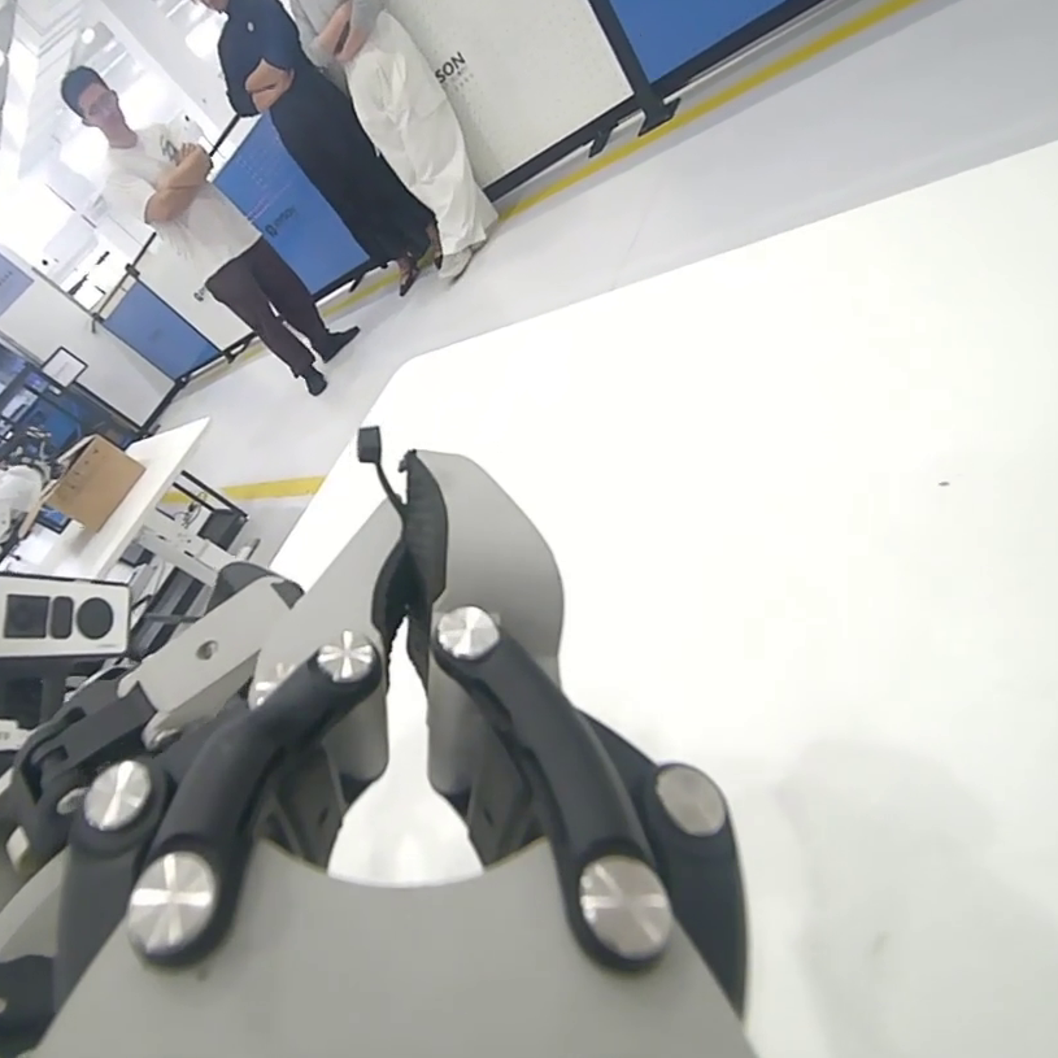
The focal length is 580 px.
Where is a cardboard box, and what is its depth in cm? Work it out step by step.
Position in the image: (103, 475)
Opposite edges: (67, 516), (115, 446)
Size in the image = √((115 − 67)² + (516 − 446)²) = 85 px
Actual size ≈ 22.2 cm
Distance = focal length × actual size / size in the image = 580 × 22.2 / 85 = 151.5 cm
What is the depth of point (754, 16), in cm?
186.4
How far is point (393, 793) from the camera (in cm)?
34.4
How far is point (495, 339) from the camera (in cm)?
60.7
